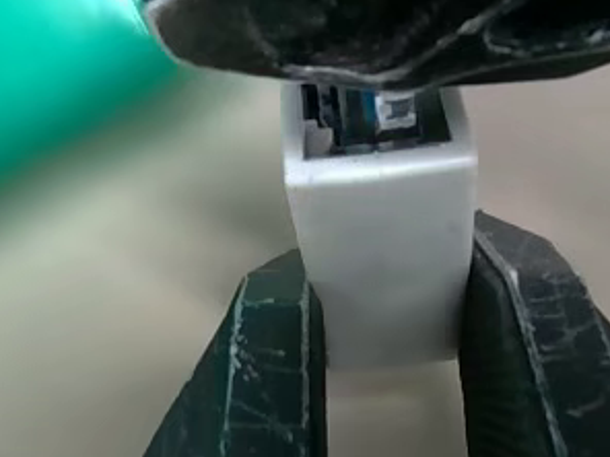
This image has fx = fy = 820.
Depth of the white coupler at pixel <376, 239> from the viewer?
Answer:
approximately 8.0cm
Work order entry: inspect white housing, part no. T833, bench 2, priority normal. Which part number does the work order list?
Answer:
T833
How far is point <270, 15> from where the picture was taken?
Answer:
approximately 6.2cm
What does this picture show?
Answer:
A close-up of dark, scuffed gripper fingers around a white, box-like part with an opening at its top, against a blurry beige background with green in one corner.
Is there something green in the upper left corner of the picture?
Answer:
Yes, there is.
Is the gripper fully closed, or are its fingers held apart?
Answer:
Its fingers are held apart, with an object between them.
In this image, is point <545, 332> over 9cm away from the camera? Answer yes or no.
Answer:
no
So how far away from us is point <163, 11> in this picture?
Answer:
approximately 6.4cm
